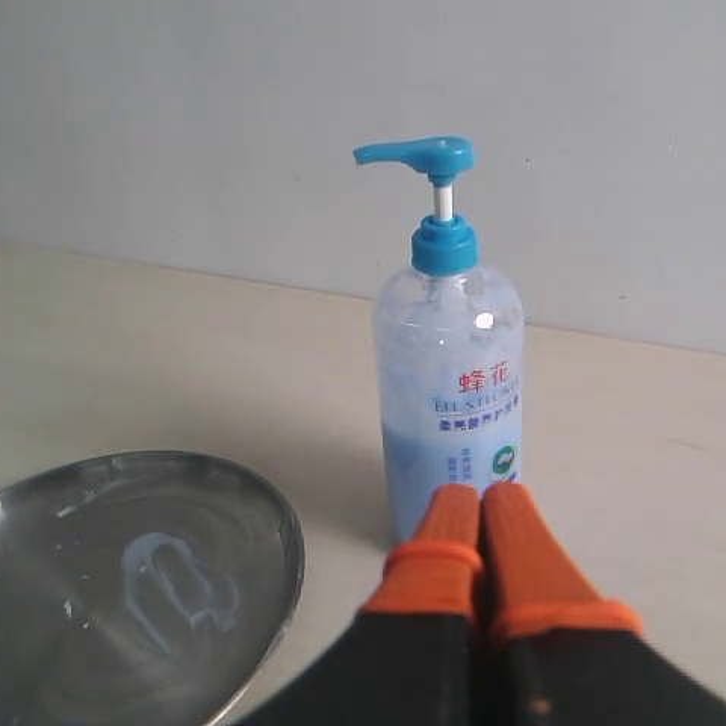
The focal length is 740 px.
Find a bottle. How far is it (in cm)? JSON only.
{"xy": [448, 316], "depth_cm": 39.4}
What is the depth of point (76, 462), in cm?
57.6
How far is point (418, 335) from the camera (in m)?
0.398
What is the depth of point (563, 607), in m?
0.081
